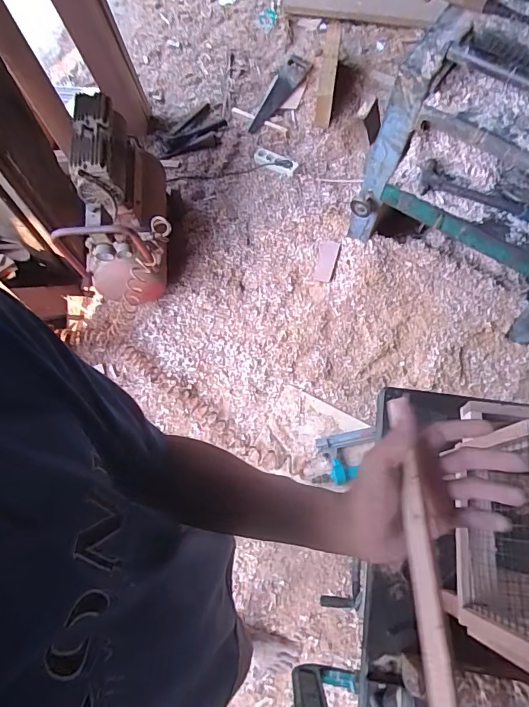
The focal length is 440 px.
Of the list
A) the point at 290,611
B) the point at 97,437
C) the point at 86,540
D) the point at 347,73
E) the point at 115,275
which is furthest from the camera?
the point at 347,73

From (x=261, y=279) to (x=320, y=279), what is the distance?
0.215m

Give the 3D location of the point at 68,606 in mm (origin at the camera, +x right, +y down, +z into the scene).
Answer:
(-107, 138, 243)

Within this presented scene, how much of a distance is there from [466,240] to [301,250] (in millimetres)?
676

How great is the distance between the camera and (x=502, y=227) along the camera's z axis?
3.314 ft

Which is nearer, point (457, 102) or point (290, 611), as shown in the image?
point (457, 102)

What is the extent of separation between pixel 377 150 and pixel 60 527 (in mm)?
1231

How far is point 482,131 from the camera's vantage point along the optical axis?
0.973 metres

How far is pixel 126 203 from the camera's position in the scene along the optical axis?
1.425 meters

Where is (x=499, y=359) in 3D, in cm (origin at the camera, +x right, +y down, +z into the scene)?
(75.7, 1.8, 142.7)

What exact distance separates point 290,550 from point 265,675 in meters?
0.325

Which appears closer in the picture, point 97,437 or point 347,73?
point 97,437

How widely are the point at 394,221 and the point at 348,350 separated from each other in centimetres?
53.4

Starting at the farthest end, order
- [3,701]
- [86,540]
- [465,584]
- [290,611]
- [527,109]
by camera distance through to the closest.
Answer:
1. [290,611]
2. [527,109]
3. [465,584]
4. [86,540]
5. [3,701]

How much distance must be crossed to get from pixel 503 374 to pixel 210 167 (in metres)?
1.473

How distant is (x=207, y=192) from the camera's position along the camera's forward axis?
190.9 centimetres

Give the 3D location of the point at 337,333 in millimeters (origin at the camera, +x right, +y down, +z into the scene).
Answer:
(245, -68, 1491)

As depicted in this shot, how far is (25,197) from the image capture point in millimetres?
1387

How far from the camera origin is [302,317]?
1.526 meters

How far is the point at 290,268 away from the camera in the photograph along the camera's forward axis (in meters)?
1.614

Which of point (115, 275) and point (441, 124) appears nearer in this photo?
point (441, 124)

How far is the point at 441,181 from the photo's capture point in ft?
3.408

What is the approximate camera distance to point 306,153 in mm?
2006
